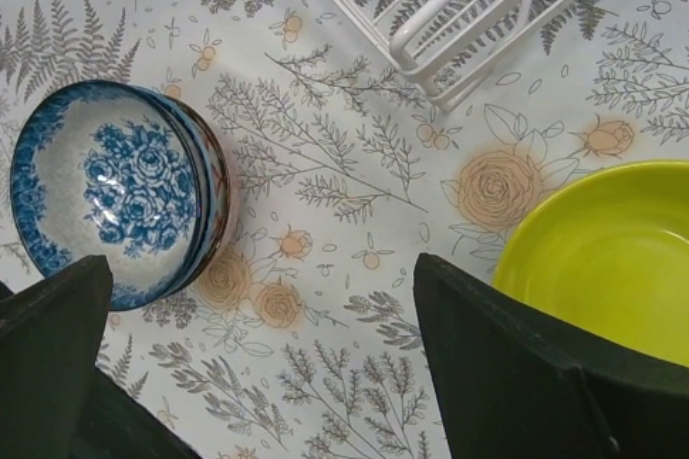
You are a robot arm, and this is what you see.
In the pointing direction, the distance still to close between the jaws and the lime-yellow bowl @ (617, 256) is 51 millimetres.
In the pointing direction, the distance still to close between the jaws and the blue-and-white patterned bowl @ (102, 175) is 141 millimetres.
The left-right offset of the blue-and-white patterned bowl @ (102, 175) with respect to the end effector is 96 millimetres to the left.
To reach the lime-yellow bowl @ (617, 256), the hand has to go right.
